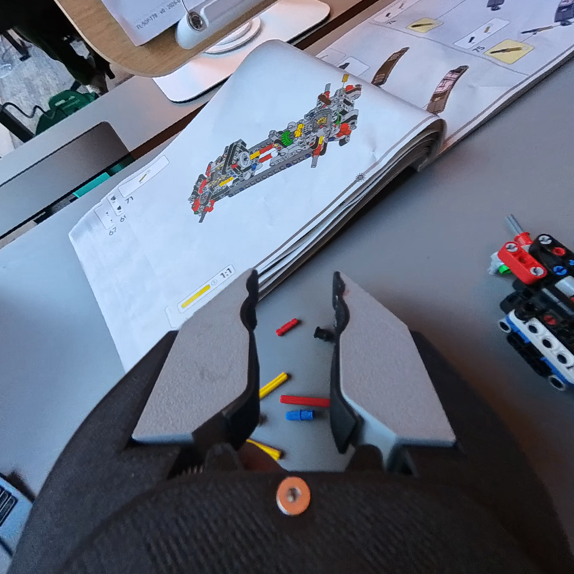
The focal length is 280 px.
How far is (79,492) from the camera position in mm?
53

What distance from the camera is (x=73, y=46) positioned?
1.924 metres

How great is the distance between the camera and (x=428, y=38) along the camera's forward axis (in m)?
0.274

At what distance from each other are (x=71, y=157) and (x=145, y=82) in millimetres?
140

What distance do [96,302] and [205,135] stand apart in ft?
0.569

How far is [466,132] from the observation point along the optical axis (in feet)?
0.695

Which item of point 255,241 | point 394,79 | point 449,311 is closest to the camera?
point 449,311

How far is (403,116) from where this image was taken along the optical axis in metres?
0.190

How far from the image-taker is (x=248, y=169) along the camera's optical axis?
0.231 m

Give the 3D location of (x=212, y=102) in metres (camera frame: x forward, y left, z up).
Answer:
(0.276, 0.070, 0.173)

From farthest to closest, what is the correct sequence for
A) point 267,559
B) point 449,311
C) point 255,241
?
point 255,241
point 449,311
point 267,559

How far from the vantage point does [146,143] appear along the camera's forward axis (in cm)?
32.3

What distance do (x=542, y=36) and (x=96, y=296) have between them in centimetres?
42.8

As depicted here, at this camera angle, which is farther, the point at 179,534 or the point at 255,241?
the point at 255,241

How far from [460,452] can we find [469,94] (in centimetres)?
27.8

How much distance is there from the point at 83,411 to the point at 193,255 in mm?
127

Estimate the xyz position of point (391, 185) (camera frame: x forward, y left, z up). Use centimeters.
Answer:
(21.3, -7.9, 7.6)

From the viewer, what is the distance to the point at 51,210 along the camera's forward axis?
312 millimetres

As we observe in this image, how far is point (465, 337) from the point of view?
0.498 ft

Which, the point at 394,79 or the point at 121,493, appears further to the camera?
the point at 394,79

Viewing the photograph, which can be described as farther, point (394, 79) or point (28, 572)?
point (394, 79)

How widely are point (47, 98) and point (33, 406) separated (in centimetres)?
300.9

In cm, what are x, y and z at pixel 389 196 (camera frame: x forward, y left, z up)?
(20.9, -7.6, 6.7)
